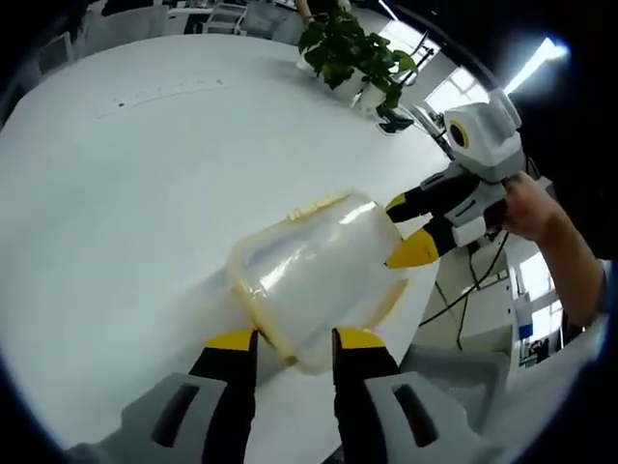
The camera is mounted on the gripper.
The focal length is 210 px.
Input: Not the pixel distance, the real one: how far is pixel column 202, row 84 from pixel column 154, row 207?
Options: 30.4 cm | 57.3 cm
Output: 30.4 cm
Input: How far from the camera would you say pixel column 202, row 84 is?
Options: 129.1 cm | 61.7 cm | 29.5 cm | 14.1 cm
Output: 29.5 cm
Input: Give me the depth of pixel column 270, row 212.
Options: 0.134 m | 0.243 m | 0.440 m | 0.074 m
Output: 0.243 m
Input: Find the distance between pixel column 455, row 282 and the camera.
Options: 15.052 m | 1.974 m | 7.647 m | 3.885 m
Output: 1.974 m
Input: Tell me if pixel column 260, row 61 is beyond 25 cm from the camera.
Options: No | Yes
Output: Yes
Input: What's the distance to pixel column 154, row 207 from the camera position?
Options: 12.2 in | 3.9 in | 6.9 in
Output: 6.9 in
